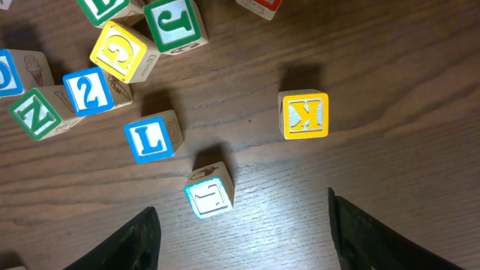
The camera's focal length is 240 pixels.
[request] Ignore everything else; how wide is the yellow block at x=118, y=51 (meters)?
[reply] Approx. 0.030 m.
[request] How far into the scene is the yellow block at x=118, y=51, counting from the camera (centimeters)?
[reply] Approx. 15.8 cm.
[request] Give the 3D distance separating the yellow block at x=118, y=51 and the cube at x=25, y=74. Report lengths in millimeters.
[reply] Approx. 75 mm.
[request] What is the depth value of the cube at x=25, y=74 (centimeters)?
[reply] Approx. 17.1 cm.
